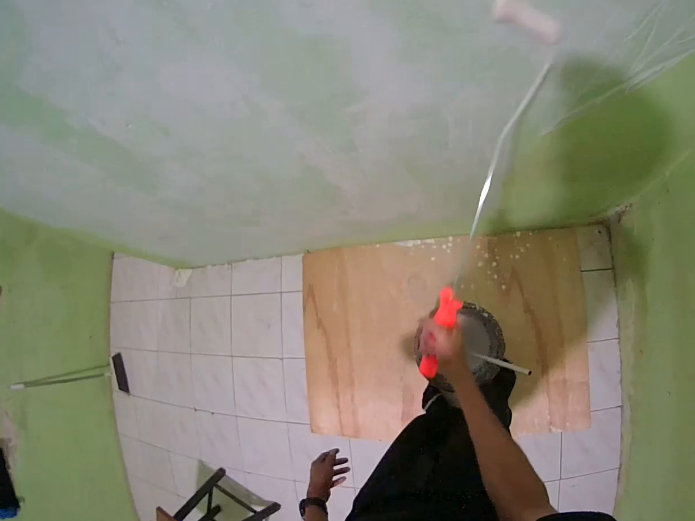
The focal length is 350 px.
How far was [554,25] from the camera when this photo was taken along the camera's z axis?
34.5 centimetres

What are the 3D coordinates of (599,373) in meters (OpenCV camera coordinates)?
(0.984, 0.461, 1.080)

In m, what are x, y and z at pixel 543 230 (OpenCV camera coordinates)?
(0.813, -0.134, 1.304)

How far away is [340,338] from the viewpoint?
1.51m

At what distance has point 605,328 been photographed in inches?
44.42

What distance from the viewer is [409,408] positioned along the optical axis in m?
1.36

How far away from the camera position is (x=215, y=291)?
1.78 m

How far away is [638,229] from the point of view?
946 millimetres

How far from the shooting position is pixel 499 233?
136.9cm

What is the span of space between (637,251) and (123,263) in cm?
288.2

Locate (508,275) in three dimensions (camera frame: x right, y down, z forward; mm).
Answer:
(650, 59, 1317)

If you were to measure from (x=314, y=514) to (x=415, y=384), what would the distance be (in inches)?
35.37

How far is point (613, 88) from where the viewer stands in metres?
0.46

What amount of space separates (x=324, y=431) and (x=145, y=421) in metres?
1.35

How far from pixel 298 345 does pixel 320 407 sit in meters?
0.29

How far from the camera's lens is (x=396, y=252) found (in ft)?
4.99

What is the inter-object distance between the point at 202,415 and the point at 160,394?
1.276ft

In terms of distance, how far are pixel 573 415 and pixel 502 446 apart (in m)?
1.03
